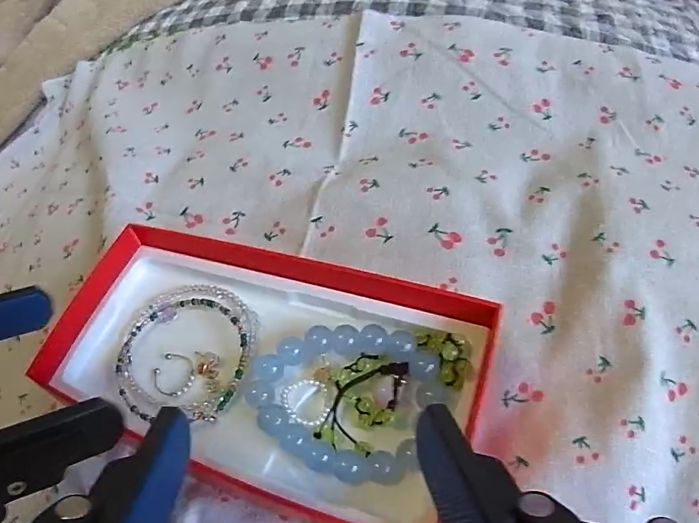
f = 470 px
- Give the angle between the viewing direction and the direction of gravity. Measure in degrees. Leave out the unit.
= 36
